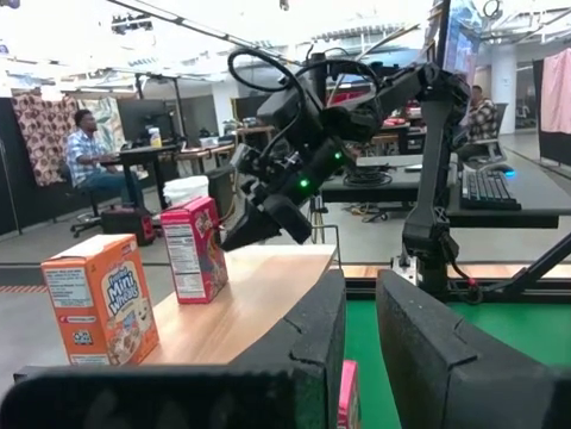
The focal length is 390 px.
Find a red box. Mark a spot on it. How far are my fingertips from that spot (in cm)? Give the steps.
Where the fingertips would meet: at (361, 285), depth ≈ 11.0 cm
Red box: at (188, 219), depth ≈ 45.6 cm
Forward = object depth − fingertip depth = 45.6 − 11.0 = 34.6 cm
Right of the fingertips ≈ -17.3 cm
Down from the fingertips ≈ -1.7 cm
Total distance = √(forward² + right² + down²) = √(34.6² + (-17.3)² + (-1.7)²) = 38.7 cm
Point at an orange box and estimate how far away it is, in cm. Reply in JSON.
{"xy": [93, 274], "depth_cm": 32.1}
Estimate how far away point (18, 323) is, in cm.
256.4
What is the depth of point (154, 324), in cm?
40.4
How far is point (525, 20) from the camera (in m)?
4.684
